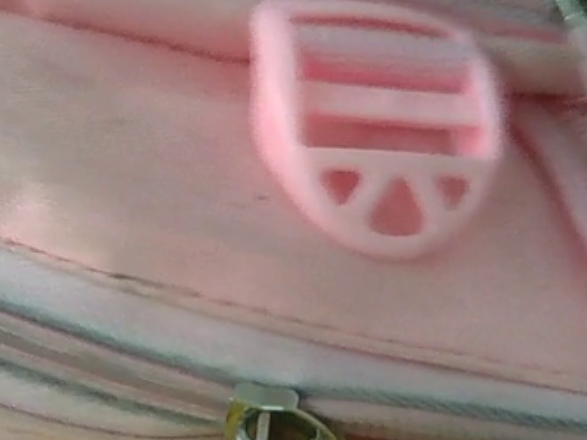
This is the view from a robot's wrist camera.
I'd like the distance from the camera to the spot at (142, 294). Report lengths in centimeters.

8.8 centimeters

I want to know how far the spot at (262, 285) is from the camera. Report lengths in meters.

0.090 meters

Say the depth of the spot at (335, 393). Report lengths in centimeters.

8.7 centimeters

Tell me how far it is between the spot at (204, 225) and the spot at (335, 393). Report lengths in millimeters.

28 millimeters

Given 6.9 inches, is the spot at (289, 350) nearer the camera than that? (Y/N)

Y

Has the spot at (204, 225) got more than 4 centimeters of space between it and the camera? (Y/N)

Y

